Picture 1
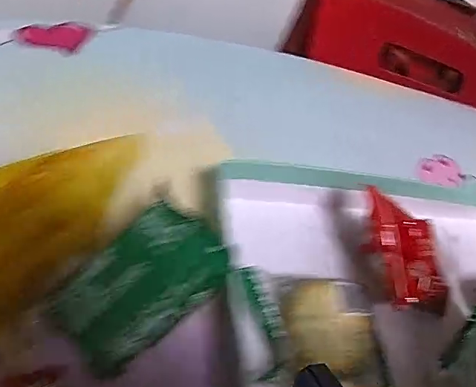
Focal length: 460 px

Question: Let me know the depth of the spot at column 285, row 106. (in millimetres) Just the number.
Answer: 339

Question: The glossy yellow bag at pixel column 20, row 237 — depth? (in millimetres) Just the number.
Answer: 138

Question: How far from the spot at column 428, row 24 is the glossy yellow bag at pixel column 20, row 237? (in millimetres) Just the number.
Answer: 511

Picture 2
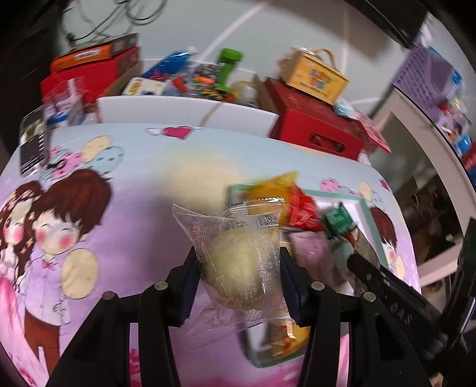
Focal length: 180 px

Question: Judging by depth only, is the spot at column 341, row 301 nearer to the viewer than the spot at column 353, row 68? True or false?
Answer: true

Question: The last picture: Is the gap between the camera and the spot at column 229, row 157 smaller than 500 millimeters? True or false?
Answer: true

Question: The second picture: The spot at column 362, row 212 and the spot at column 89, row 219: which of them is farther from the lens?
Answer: spot at column 362, row 212

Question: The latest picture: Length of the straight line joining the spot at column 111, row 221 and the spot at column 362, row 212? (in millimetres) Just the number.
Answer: 452

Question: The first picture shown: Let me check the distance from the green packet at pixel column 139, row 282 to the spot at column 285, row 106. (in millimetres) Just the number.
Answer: 204

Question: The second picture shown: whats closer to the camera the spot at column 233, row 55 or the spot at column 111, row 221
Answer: spot at column 111, row 221

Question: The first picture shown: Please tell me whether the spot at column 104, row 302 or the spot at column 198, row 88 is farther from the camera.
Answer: spot at column 198, row 88

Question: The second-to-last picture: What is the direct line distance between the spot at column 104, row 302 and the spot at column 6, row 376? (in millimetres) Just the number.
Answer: 53

